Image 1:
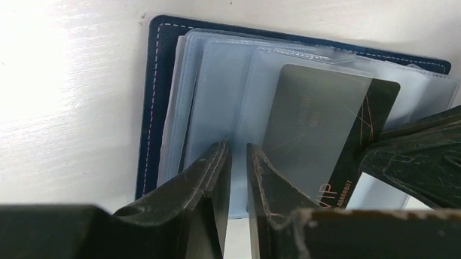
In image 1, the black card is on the right.
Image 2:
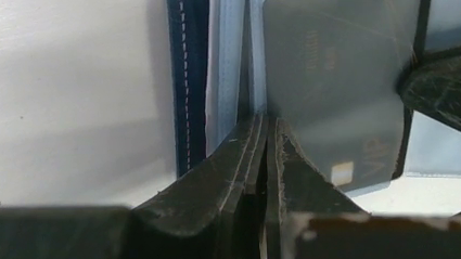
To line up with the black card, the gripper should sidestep right.
